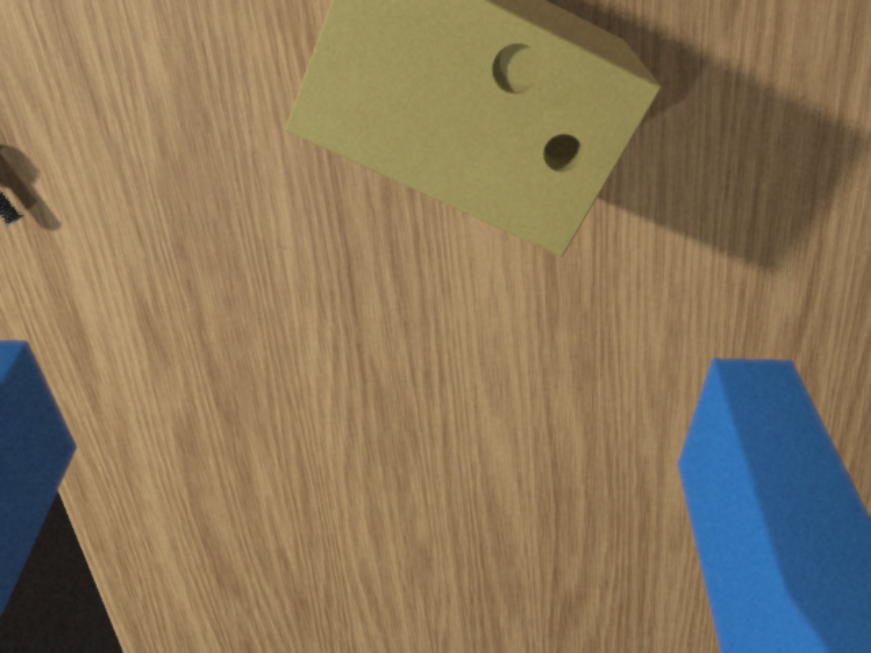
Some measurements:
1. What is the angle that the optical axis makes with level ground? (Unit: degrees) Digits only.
61
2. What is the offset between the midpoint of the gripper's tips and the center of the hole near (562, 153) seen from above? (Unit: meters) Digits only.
0.03
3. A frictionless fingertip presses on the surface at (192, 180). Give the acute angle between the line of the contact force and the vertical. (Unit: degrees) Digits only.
0
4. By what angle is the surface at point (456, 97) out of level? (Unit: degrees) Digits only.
0
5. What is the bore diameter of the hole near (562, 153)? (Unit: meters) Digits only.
0.01
